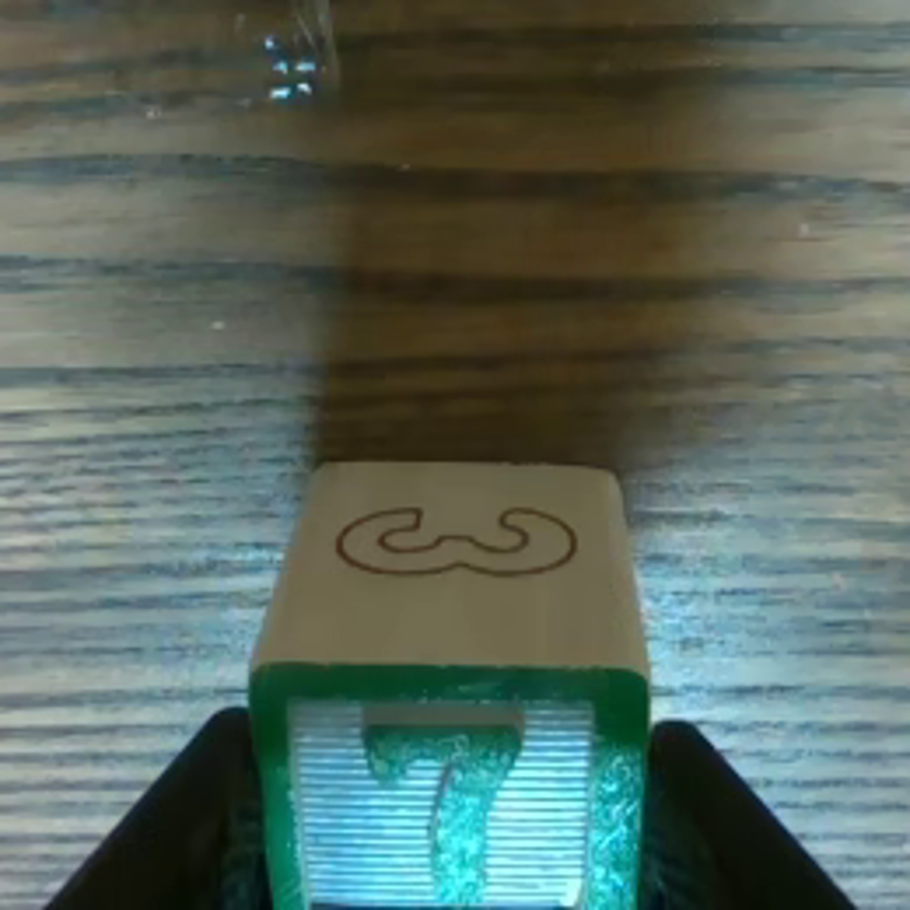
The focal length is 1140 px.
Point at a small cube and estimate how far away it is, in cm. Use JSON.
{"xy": [446, 684], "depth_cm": 8.2}
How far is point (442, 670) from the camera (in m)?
0.082
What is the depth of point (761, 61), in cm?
9.4
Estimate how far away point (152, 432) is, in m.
0.109
